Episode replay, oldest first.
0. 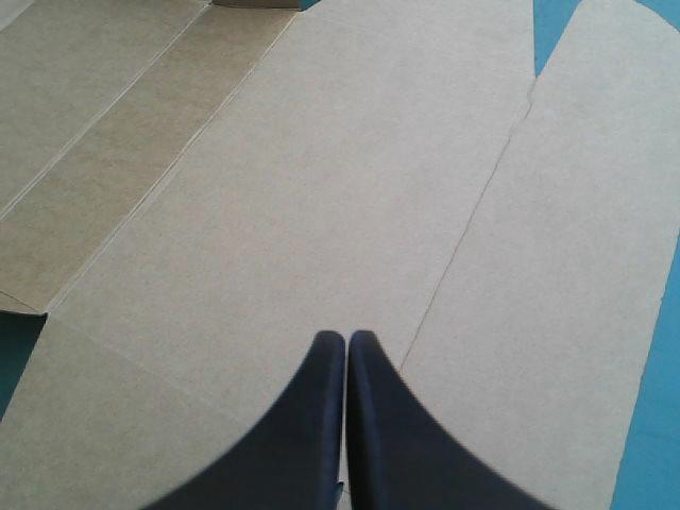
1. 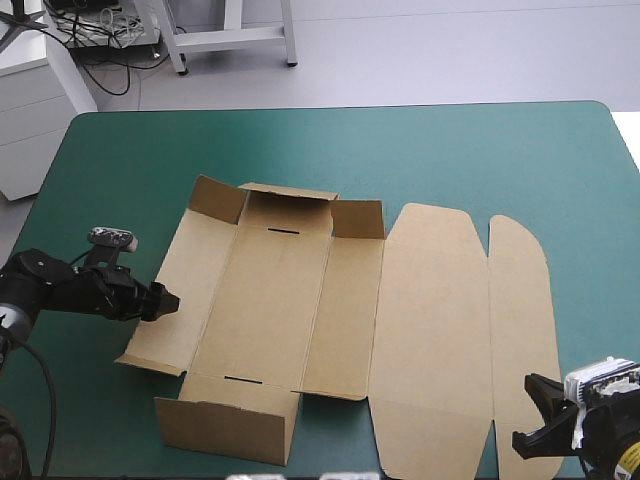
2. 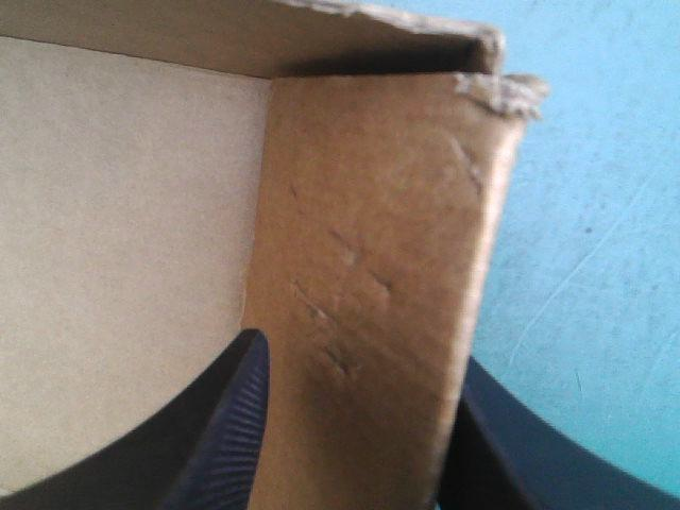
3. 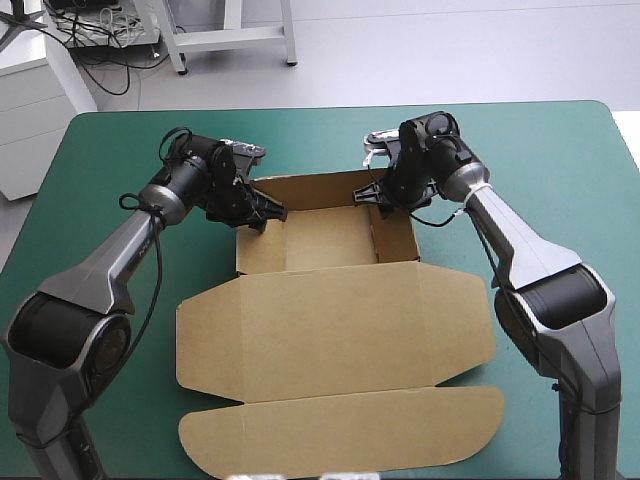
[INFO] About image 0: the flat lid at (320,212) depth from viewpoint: 30.9 cm.
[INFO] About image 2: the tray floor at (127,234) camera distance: 18.8 cm.
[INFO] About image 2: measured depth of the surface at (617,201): 17.7 cm.
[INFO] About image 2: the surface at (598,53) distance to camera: 17.0 cm.
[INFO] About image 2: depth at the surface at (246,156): 18.0 cm.
